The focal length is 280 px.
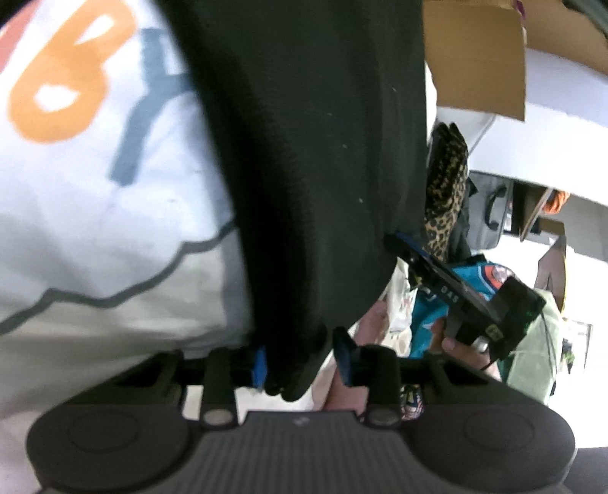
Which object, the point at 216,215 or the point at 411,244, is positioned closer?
the point at 216,215

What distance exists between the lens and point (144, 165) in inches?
2.73

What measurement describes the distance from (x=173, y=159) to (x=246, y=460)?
8.6cm

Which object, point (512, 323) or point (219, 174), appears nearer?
point (219, 174)

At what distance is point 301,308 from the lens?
133 mm

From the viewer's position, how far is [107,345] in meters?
0.072

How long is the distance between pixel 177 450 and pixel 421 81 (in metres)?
0.387

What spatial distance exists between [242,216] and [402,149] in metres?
0.208

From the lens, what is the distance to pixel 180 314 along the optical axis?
9.6cm

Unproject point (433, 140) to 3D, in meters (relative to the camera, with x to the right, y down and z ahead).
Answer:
(0.229, -0.239, 0.430)

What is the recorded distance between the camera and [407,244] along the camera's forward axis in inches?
11.75

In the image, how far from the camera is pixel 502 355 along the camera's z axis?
26.8 centimetres

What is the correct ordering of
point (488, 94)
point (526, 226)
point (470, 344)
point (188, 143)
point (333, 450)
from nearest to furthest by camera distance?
1. point (333, 450)
2. point (188, 143)
3. point (470, 344)
4. point (488, 94)
5. point (526, 226)

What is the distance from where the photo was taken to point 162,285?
0.085 meters

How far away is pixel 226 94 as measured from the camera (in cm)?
8.0

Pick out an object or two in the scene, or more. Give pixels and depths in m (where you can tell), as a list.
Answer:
- white printed bedding (95,189): 0.057 m
- teal garment (429,323)

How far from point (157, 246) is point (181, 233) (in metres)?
0.010

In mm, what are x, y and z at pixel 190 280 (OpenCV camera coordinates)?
(-42, 3, 95)
